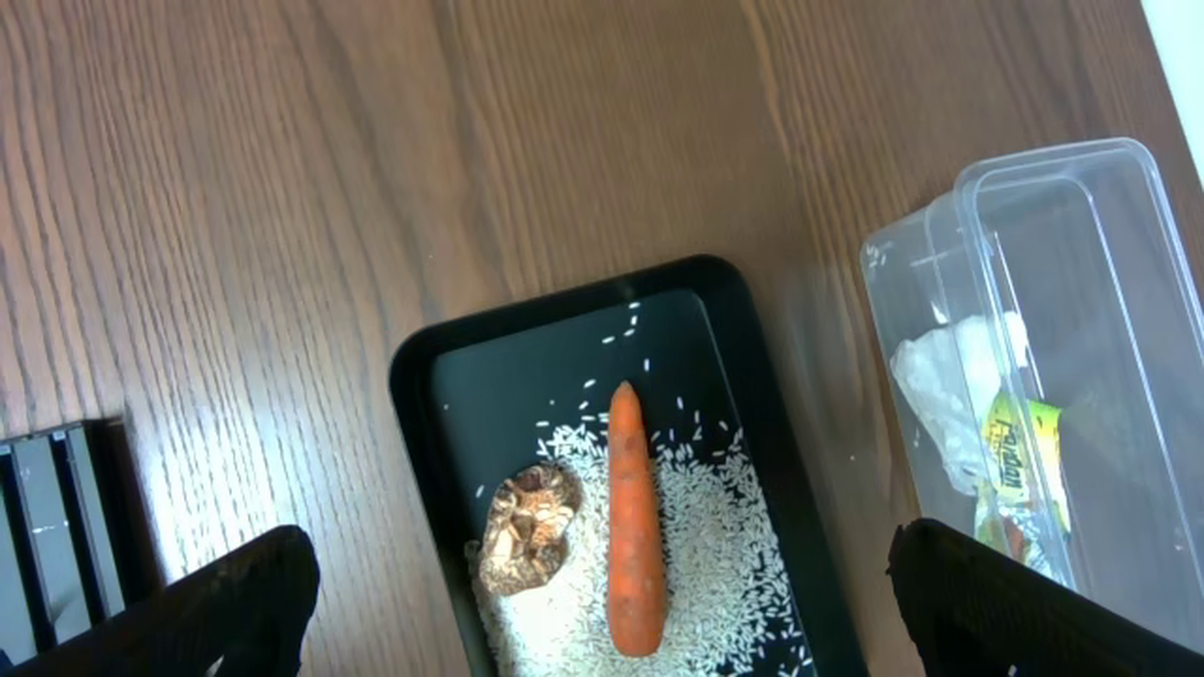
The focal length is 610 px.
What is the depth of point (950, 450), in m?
0.34
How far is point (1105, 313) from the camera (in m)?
0.36
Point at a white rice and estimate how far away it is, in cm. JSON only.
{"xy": [728, 585], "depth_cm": 33.9}
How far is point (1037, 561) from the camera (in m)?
0.30
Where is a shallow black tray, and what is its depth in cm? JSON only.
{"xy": [508, 360], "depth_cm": 32.6}
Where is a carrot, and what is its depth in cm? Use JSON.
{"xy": [636, 595], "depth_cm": 30.1}
